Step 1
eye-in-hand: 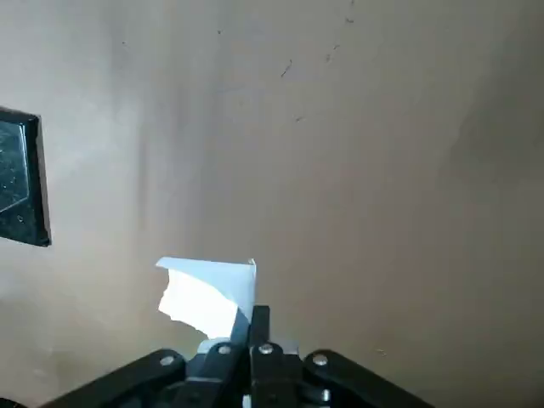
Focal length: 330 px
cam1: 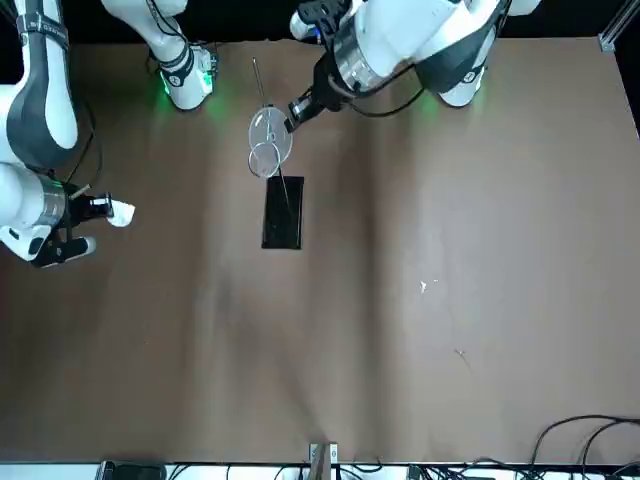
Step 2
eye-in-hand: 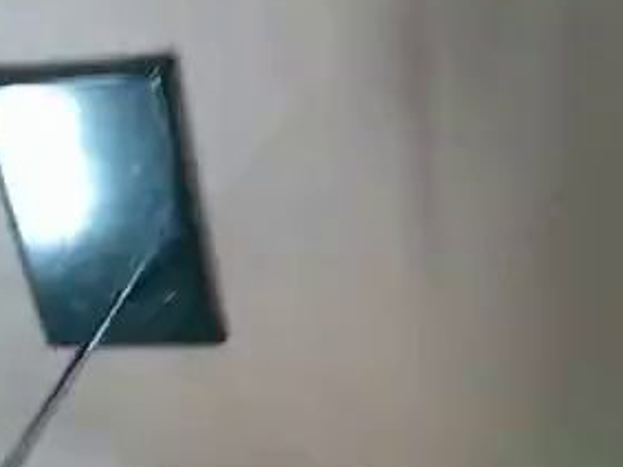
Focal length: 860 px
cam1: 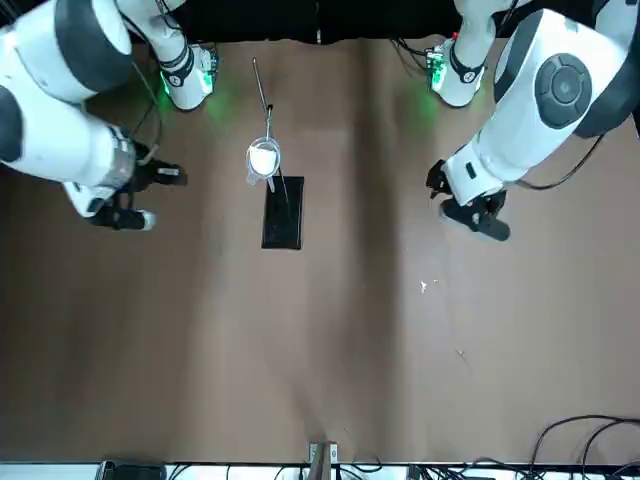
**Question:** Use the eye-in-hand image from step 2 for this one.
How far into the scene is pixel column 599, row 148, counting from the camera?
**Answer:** 0.502 m

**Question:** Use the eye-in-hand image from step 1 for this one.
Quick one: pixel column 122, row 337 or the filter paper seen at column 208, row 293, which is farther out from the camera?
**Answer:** Pixel column 122, row 337

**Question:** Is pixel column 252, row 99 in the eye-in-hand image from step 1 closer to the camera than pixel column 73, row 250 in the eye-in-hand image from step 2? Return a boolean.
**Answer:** True

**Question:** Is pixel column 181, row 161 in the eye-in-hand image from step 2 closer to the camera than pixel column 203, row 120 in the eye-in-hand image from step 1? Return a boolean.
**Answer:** False

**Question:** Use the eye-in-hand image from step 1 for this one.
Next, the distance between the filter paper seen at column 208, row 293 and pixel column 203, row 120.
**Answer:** 0.283 m

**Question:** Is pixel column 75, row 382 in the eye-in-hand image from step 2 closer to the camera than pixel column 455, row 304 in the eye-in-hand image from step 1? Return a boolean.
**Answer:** False

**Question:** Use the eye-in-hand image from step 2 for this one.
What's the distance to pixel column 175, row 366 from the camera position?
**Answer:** 0.631 m

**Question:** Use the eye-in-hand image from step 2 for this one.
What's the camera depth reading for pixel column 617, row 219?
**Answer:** 0.522 m

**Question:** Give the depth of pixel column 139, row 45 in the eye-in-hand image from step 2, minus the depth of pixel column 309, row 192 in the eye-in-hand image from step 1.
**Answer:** 0.075 m

